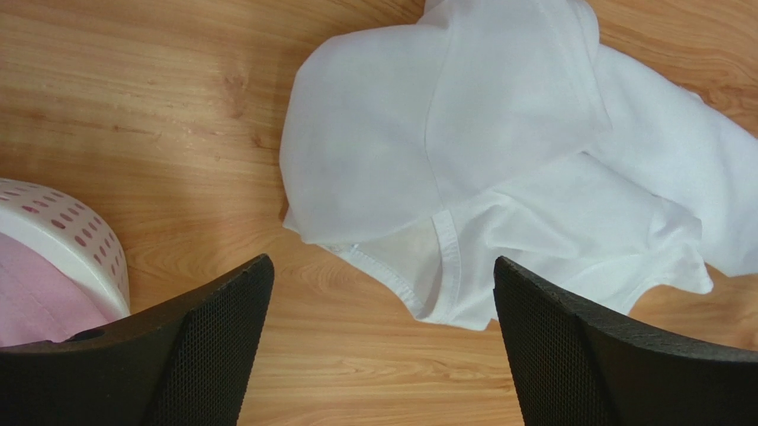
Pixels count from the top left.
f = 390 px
- Determine if the end effector, advanced 3 inches along its pointing direction, would still be short of the white cloth @ <453, 107>. Reply YES or NO.
- YES
- How far to the left or right of where the gripper is pointing is the white cloth @ <453, 107> in inches?
- right 1.6 inches
- left/right distance from the fingertips to the laundry basket @ <48, 220>
Measure in inches.
- left 5.3 inches
- What distance along the pointing axis separates the jaws from the laundry basket @ <48, 220> in inches?
- 0.5 inches
